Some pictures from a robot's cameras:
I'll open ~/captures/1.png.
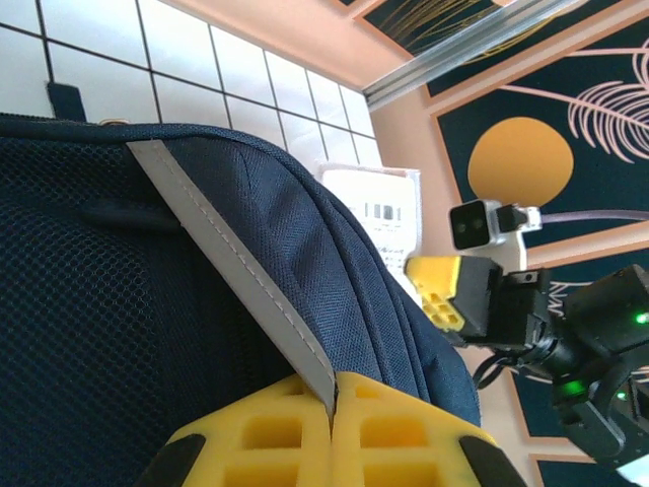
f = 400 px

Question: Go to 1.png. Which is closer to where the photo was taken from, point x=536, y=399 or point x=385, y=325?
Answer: point x=385, y=325

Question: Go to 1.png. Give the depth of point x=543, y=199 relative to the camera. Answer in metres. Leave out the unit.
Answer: 0.727

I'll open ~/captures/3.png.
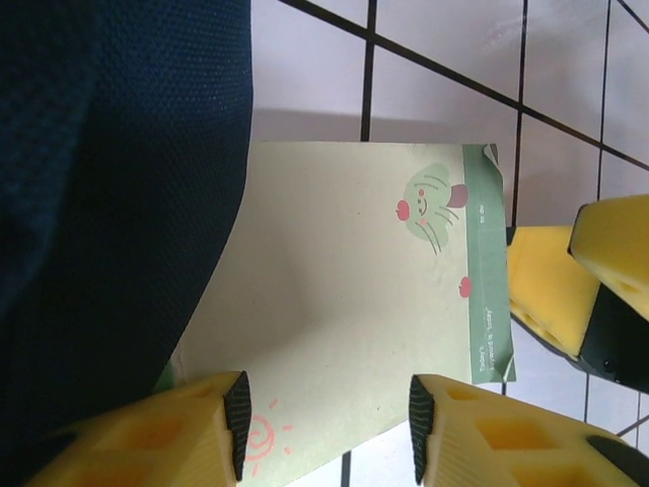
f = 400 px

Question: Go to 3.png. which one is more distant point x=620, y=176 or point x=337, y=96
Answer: point x=620, y=176

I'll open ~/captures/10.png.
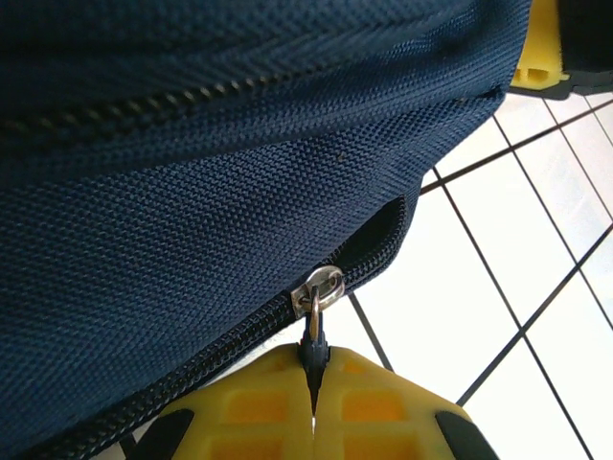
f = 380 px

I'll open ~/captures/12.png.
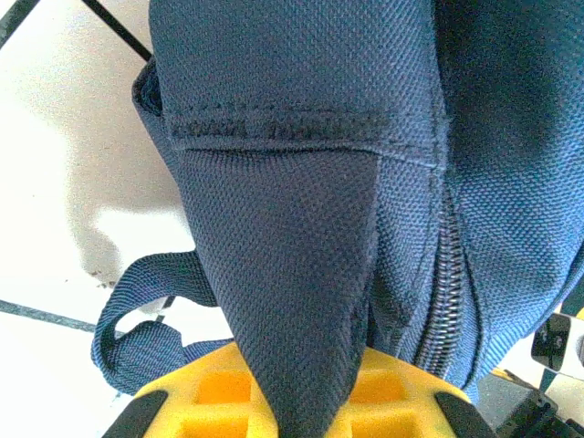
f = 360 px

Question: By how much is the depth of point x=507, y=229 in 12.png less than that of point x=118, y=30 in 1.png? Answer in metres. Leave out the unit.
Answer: 0.344

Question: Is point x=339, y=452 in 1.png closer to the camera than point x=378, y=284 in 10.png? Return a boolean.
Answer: True

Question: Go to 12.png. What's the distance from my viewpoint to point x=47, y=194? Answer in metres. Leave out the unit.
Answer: 0.120

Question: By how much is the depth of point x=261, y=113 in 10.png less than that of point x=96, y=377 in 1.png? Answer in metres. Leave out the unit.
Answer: 0.039

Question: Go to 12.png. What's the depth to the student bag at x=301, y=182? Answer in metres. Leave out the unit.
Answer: 0.061

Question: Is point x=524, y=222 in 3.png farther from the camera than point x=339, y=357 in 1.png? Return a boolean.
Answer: True

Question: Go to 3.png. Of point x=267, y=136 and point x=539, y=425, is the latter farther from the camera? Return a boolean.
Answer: False

